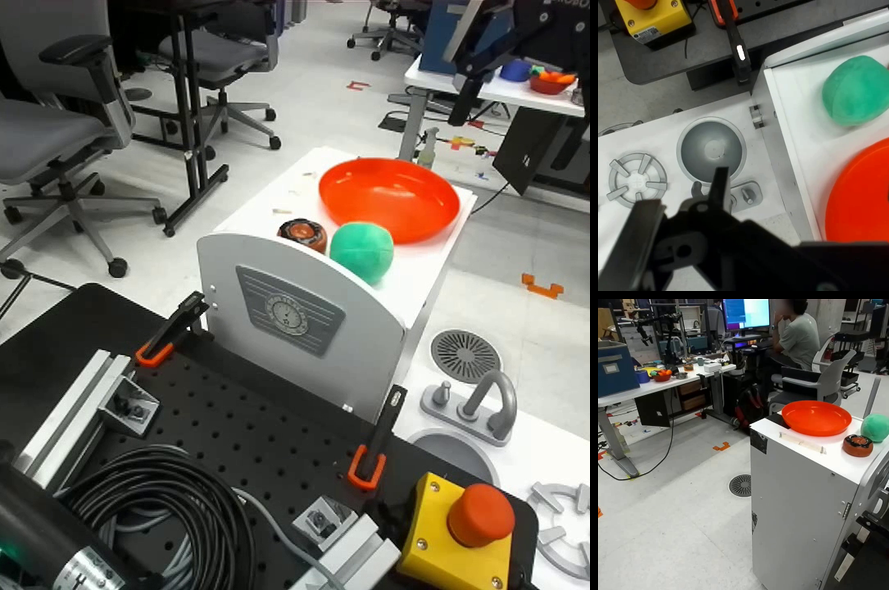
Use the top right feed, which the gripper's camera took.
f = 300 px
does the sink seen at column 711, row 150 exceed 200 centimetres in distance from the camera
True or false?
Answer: False
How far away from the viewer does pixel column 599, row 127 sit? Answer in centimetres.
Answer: Roughly 116.4 centimetres from the viewpoint.
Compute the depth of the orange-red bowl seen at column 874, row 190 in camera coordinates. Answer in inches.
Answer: The camera is 12.4 inches from the orange-red bowl seen at column 874, row 190.
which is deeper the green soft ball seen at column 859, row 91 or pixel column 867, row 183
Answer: Pixel column 867, row 183 is further.
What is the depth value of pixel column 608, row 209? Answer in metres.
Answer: The depth is 0.719 metres.
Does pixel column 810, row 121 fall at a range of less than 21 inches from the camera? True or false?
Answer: True
